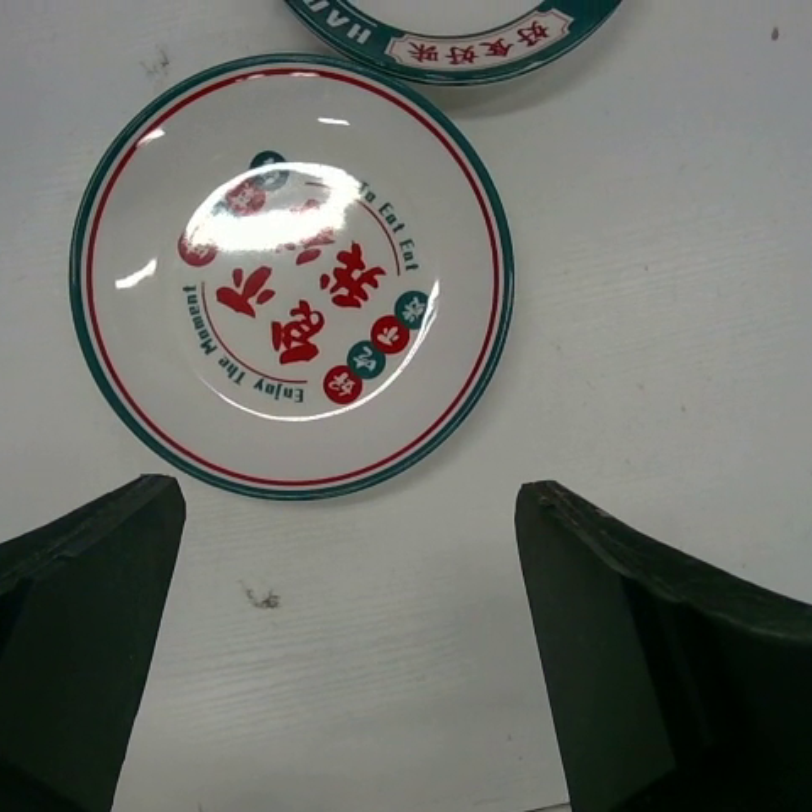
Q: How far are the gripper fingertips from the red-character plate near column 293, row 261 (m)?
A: 0.188 m
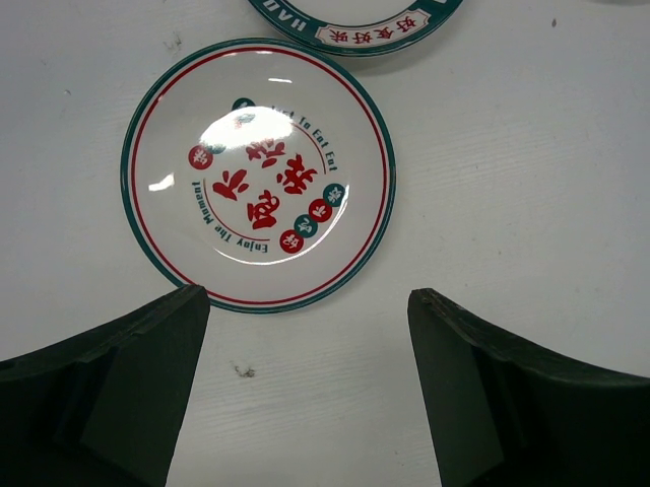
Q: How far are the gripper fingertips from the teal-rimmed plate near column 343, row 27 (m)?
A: 0.245 m
